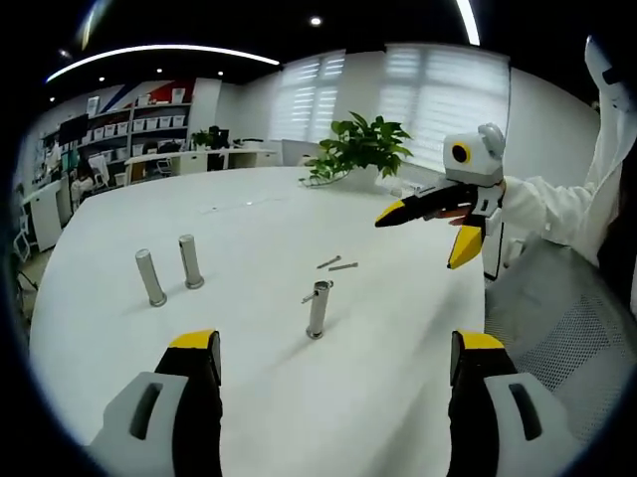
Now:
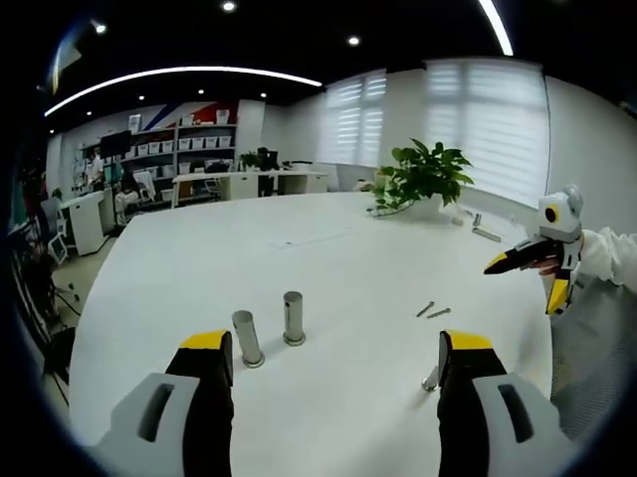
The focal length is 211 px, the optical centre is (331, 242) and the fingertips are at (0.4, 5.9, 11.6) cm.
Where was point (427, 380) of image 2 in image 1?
[310, 326]
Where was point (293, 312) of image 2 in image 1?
[186, 253]
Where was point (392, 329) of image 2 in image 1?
[288, 278]
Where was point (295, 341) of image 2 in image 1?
[193, 284]
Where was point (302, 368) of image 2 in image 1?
[197, 308]
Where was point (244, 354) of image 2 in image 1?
[150, 296]
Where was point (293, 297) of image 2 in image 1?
[185, 239]
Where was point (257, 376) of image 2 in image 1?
[158, 314]
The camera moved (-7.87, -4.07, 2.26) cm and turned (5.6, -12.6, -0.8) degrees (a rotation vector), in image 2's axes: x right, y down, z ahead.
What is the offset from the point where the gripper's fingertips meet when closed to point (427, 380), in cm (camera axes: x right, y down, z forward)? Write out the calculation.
Same point in image 1: (310, 326)
Lens distortion: too large to triangulate
Estimated depth ≈ 16.6 cm
Right of the camera ≈ 9.8 cm
Down from the camera ≈ 14.1 cm
From the fingertips = (right, down, depth) - fingertips = (9.8, 14.1, 16.6) - (0.4, 5.9, 11.6) = (9.4, 8.2, 5.0) cm
Between the fingers? no
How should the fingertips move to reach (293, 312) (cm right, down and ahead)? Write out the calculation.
Same point in image 1: (186, 253)
Lens distortion: too large to triangulate
Estimated depth ≈ 20.5 cm
Right of the camera ≈ -4.0 cm
Down from the camera ≈ 7.1 cm
From the fingertips = (right, down, depth) - fingertips = (-4.0, 7.1, 20.5) - (0.4, 5.9, 11.6) = (-4.4, 1.2, 8.9) cm
Between the fingers? no
